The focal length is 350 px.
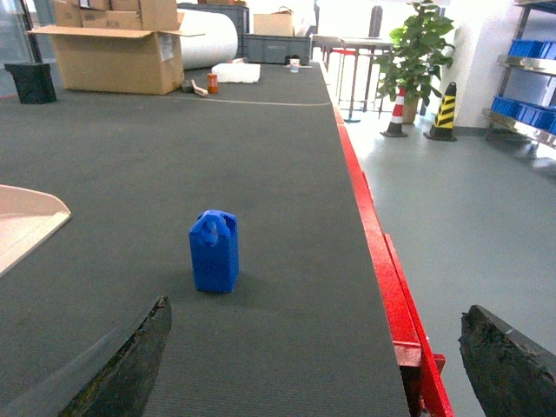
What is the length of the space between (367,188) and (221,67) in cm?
152.2

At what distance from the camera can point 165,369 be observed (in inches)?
12.64

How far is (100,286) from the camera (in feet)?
1.38

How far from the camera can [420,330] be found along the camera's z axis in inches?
14.70

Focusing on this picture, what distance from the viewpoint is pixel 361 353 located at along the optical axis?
1.132ft

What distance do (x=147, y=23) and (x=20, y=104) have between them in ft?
1.87

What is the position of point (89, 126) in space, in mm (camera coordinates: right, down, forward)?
(-590, -274, 1048)

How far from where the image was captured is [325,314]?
0.39 metres

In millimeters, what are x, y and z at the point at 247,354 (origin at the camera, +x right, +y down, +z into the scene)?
(-36, 135, 339)

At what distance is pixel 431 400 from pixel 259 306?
193 mm

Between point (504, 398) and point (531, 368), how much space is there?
13 millimetres

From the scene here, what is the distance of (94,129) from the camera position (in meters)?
1.01

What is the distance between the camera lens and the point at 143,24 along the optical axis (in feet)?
4.58

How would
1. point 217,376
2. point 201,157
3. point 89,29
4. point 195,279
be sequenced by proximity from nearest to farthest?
point 217,376 < point 195,279 < point 201,157 < point 89,29

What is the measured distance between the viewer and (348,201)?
2.170 ft

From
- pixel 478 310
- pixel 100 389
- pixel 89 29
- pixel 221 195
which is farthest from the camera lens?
pixel 89 29

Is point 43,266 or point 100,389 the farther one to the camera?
point 43,266

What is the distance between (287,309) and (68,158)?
0.70 metres

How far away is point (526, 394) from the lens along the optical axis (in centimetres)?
7.3

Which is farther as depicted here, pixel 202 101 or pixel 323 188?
pixel 202 101

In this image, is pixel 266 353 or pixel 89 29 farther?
pixel 89 29

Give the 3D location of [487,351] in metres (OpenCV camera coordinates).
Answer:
(0.051, 0.034, 0.086)

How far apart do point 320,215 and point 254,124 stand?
62.0cm
